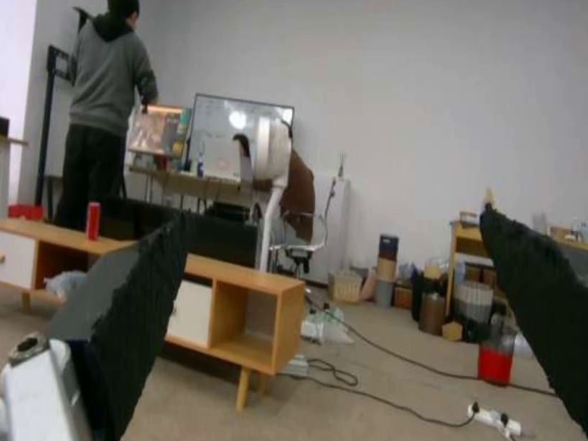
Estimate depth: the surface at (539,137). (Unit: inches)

Close to 142.7 in.

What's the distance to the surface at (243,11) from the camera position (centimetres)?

Somewhere near 486.1 cm.

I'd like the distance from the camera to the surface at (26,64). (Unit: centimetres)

Maybe 346.8 cm.

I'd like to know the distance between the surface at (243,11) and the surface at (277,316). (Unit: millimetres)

Roughly 4331 mm in a straight line.

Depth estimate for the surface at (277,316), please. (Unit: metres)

It's about 1.303 m away.

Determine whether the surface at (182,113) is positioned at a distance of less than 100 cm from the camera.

no

